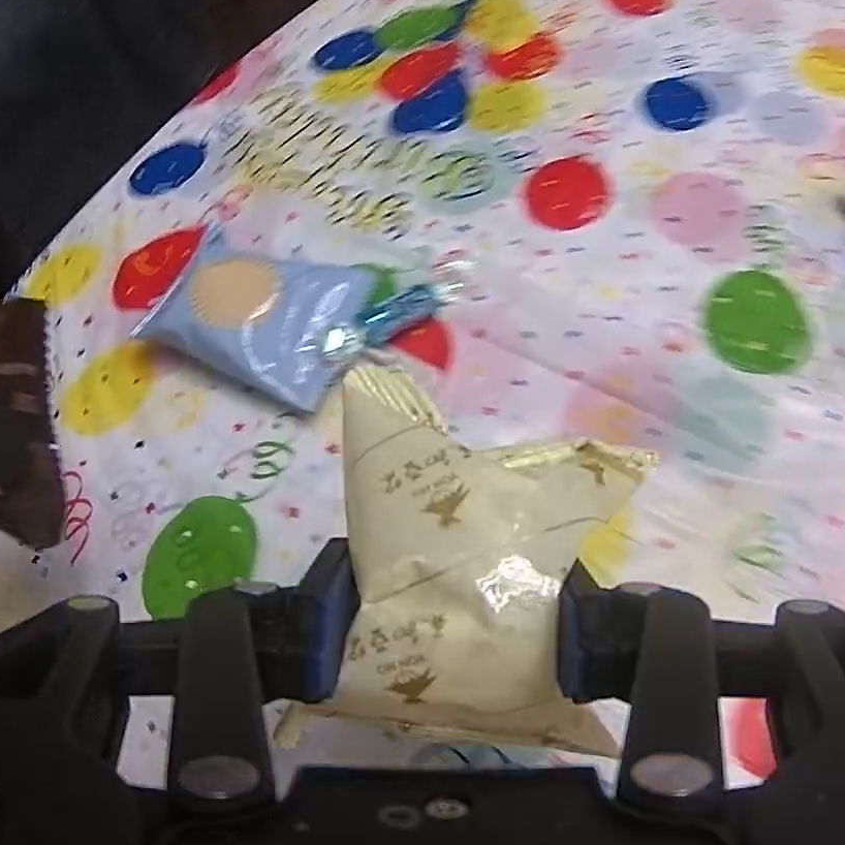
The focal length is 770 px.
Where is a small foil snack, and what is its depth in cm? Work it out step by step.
Pixel: (462, 541)
Opposite edges: (457, 738), (496, 449)
Span in pixels = √((496 − 457)² + (738 − 449)²) = 292 px
Actual span ≈ 4.9 cm
Depth = focal length × actual span ÷ span in pixels = 770 × 4.9 ÷ 292 = 12.9 cm
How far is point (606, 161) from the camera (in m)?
0.347
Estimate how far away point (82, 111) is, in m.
0.513
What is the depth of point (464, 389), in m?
0.287
